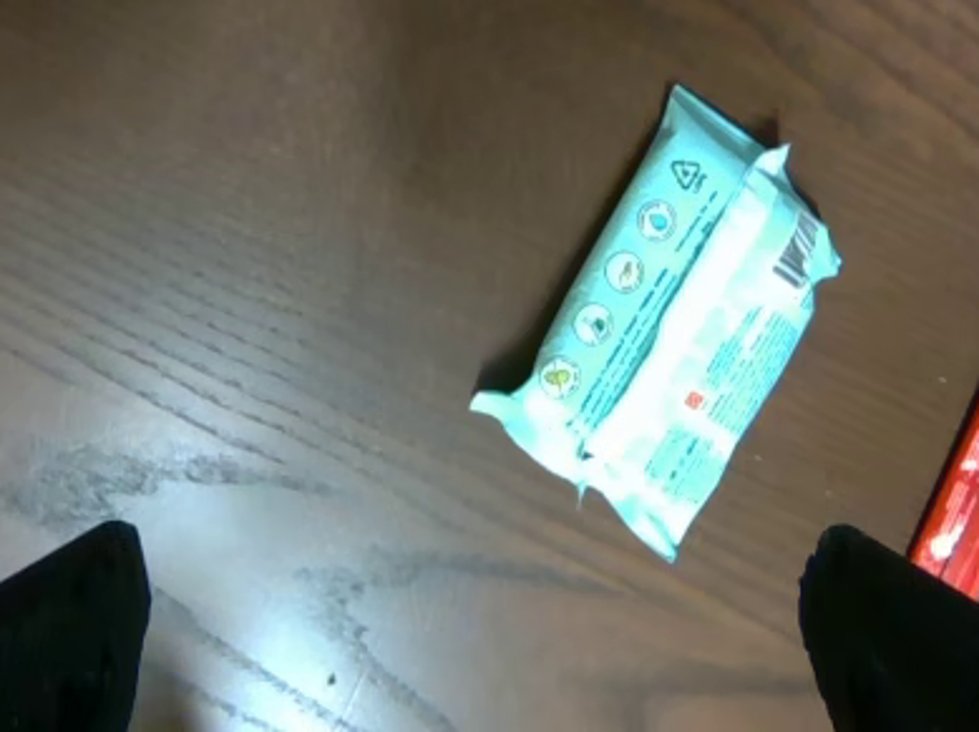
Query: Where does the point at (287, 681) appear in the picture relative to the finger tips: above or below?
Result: below
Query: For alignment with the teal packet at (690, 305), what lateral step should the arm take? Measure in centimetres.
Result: right 6.9 centimeters
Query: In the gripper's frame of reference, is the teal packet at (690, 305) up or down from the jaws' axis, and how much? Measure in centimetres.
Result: down 4.6 centimeters
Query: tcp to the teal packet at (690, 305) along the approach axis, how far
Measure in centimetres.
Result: approx. 15.4 centimeters
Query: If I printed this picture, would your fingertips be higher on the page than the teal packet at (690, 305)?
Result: no
